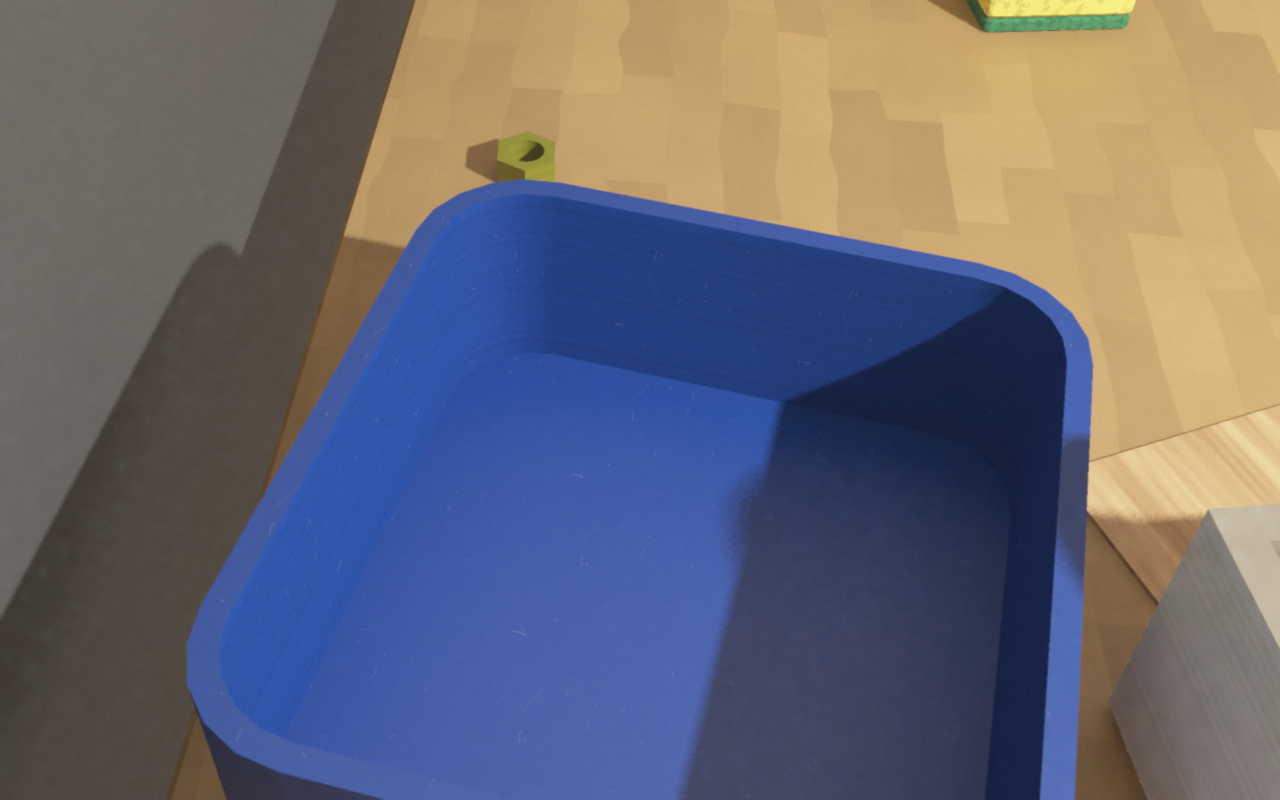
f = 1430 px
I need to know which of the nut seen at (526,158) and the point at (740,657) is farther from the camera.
the nut seen at (526,158)
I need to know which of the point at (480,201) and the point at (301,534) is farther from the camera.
the point at (480,201)
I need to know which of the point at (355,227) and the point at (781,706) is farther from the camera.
the point at (355,227)
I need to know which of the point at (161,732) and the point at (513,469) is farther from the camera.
the point at (161,732)
